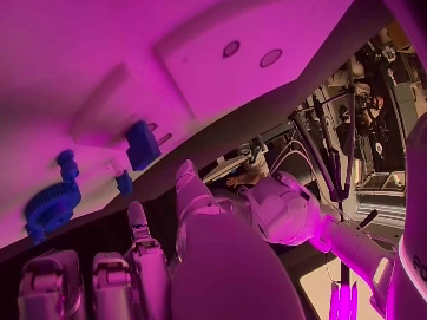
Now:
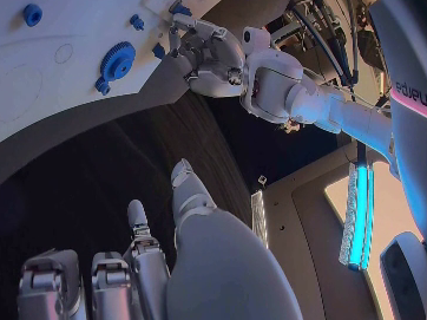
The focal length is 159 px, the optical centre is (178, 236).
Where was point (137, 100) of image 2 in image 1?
[103, 210]
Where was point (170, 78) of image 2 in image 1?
[147, 187]
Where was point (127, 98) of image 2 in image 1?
[88, 213]
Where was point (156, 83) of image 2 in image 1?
[128, 194]
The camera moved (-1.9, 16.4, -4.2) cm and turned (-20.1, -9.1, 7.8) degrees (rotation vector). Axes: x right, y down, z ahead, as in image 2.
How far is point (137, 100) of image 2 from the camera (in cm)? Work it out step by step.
Match in image 1: (103, 210)
Lens distortion: too large to triangulate
Depth by eye ≈ 39.1 cm
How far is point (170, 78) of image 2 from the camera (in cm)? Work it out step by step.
Match in image 1: (147, 187)
Lens distortion: too large to triangulate
Depth by eye ≈ 41.0 cm
